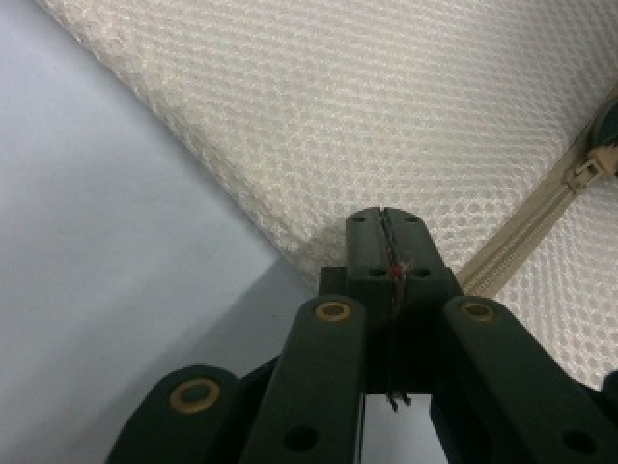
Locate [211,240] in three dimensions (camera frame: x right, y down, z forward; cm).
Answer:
(-2.4, 0.2, 10.8)

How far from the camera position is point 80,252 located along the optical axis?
0.102m

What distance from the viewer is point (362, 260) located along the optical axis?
0.078 meters

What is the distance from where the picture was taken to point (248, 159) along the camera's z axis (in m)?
0.112

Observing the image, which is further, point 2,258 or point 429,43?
point 429,43

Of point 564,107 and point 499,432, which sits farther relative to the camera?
point 564,107

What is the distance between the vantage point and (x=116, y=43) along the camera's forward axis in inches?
4.38

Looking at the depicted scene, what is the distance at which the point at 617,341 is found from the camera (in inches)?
4.18

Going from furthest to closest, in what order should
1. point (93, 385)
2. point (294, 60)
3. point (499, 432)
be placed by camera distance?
point (294, 60), point (93, 385), point (499, 432)

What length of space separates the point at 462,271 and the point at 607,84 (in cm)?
10.0

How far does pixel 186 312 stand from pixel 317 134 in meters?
0.058

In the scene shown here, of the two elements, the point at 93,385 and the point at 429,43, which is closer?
the point at 93,385

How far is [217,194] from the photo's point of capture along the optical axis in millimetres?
111

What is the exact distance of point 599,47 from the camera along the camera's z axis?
14.4cm

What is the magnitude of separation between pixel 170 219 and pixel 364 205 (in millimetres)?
50

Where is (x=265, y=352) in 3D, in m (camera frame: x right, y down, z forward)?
(-0.010, 0.029, 0.103)

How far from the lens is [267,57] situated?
0.398 feet

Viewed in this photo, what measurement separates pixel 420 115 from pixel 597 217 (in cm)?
6.8

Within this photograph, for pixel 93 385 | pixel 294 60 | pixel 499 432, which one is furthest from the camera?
pixel 294 60

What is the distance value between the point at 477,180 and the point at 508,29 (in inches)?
2.50

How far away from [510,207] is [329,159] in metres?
0.057

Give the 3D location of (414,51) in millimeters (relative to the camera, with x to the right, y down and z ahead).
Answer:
(34, -58, 132)

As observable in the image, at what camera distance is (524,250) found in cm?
12.0
